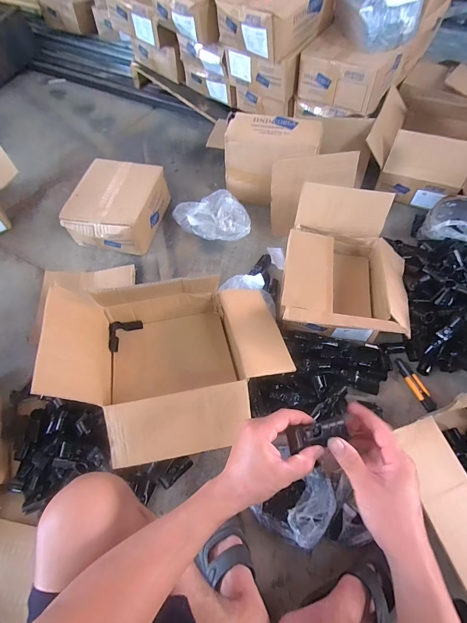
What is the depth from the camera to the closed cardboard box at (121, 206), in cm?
110.0
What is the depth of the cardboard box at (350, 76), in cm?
105.5
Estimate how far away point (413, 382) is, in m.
0.796
